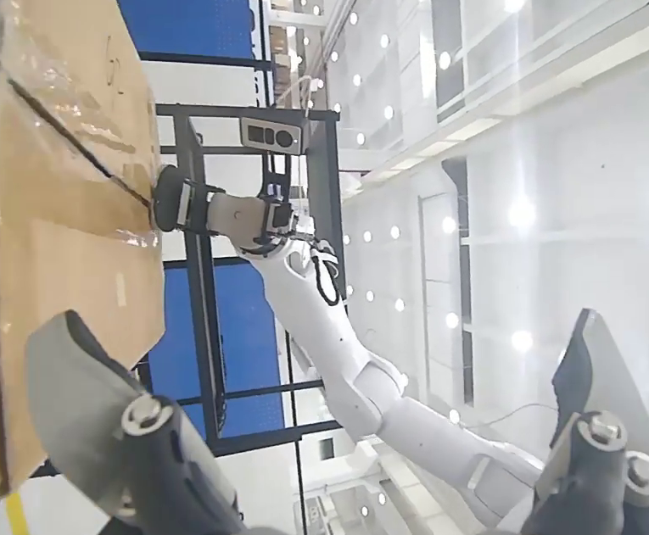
3D dist the point at (x=434, y=223) to the point at (x=171, y=186): 5.33 m
the point at (x=577, y=74) ↔ the point at (x=400, y=85) distance: 2.07 m
d(the point at (x=426, y=260), the point at (x=441, y=188)): 0.99 m
the point at (x=577, y=74) vs the point at (x=441, y=188) closest: the point at (x=577, y=74)
the point at (x=400, y=85) vs the point at (x=171, y=186) nearer: the point at (x=171, y=186)
the point at (x=604, y=296) range from camera: 4.29 m
the point at (x=434, y=223) observed depth: 5.44 m
